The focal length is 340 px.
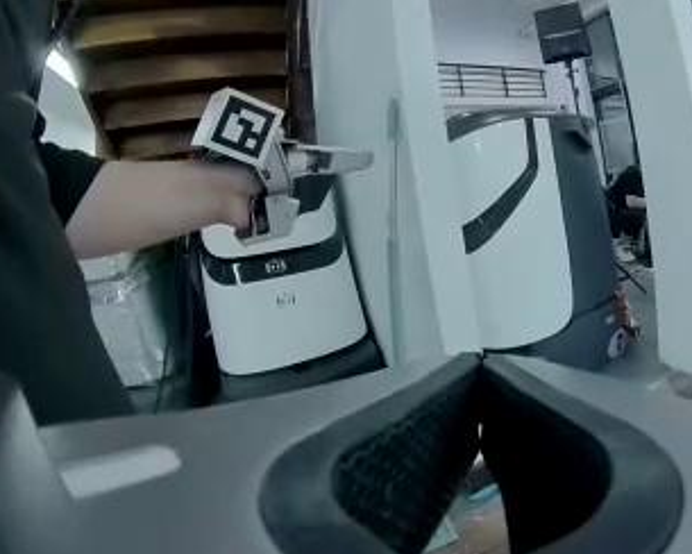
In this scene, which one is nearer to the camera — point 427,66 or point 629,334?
point 427,66

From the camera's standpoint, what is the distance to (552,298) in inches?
40.57

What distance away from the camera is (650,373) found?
0.944m

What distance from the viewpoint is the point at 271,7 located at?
1559mm

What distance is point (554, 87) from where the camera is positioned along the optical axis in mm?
5355

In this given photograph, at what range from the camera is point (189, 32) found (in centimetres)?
154.3

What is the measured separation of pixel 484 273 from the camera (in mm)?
1062

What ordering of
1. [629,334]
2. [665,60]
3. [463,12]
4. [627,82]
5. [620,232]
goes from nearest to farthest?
[665,60] → [627,82] → [629,334] → [620,232] → [463,12]

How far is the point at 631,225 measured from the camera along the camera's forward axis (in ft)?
6.591

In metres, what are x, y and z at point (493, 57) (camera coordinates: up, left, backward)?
(4.339, -2.686, -5.433)

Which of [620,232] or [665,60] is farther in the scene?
[620,232]

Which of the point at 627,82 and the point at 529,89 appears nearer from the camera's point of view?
the point at 627,82

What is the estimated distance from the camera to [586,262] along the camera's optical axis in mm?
1036

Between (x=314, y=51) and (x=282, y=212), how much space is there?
2.027 m

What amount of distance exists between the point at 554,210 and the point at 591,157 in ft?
1.017

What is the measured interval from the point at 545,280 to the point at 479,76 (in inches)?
242.88

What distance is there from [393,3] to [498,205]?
2.236ft

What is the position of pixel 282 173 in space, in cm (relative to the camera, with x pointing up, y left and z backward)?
(10.6, 7.1, -37.2)

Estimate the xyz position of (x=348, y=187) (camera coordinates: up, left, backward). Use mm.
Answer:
(362, 2, -1418)

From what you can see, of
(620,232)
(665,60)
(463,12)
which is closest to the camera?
(665,60)

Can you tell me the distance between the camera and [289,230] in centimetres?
41.8

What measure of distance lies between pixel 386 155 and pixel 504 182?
1.415ft

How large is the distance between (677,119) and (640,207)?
1.715 metres
